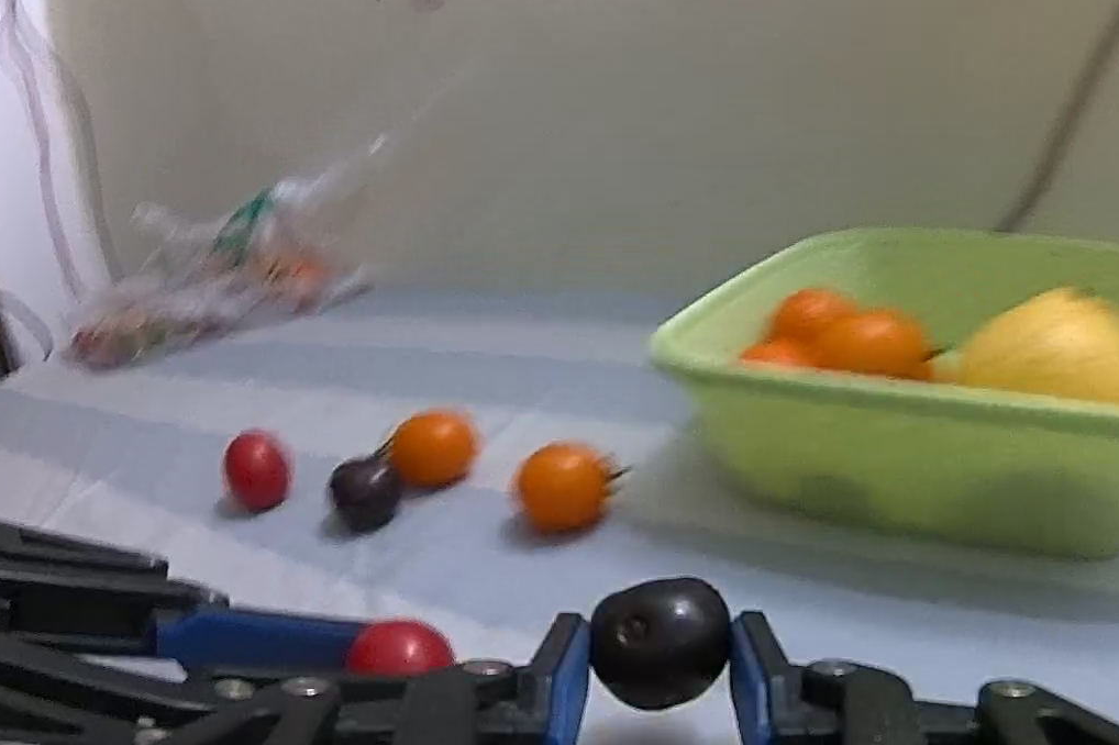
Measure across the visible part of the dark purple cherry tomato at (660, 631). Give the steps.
Real size ≈ 2.4 cm
Endpoints: (660, 579), (660, 710)
Size in the image = 710 - 579 = 131 px
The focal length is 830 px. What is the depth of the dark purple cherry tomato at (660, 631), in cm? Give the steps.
Depth = focal length × real size / size in the image = 830 × 2.4 / 131 = 15.2 cm
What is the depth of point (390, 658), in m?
0.170
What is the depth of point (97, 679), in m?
0.105
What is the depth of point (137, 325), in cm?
55.2
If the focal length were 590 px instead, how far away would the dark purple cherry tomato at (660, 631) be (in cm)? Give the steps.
Depth = focal length × real size / size in the image = 590 × 2.4 / 131 = 10.8 cm
